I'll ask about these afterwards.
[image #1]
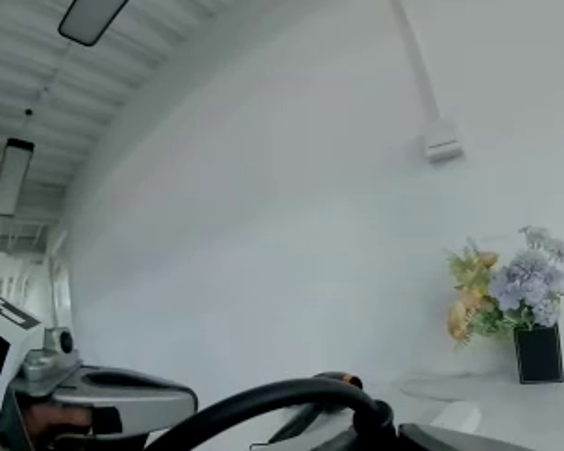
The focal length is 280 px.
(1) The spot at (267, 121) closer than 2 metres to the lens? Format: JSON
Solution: {"result": true}
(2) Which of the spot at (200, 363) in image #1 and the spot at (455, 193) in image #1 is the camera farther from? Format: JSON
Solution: {"result": "spot at (200, 363) in image #1"}
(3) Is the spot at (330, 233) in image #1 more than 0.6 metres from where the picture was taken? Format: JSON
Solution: {"result": true}
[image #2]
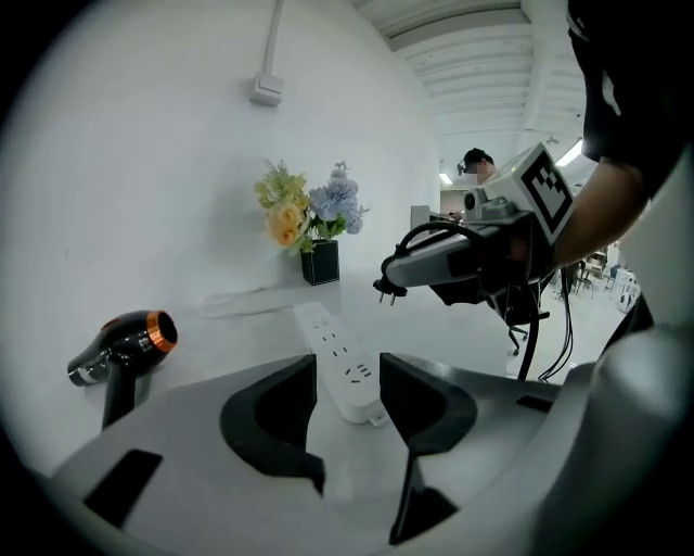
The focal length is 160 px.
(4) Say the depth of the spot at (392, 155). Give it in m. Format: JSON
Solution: {"result_m": 0.837}
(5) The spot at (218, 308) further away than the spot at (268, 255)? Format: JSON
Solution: {"result": false}
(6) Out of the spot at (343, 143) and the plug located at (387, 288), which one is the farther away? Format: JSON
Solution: {"result": "spot at (343, 143)"}
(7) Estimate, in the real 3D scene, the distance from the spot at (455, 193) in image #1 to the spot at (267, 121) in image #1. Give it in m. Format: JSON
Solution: {"result_m": 0.730}
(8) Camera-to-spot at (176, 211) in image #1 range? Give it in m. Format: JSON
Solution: {"result_m": 1.353}
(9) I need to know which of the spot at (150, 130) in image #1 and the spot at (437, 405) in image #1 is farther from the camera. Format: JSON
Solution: {"result": "spot at (150, 130) in image #1"}
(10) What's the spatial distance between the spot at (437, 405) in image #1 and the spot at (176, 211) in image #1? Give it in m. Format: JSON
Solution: {"result_m": 1.291}
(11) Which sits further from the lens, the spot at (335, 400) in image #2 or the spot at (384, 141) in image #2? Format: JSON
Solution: {"result": "spot at (384, 141) in image #2"}
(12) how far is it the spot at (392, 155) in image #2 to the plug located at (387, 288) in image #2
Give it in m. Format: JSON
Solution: {"result_m": 1.036}
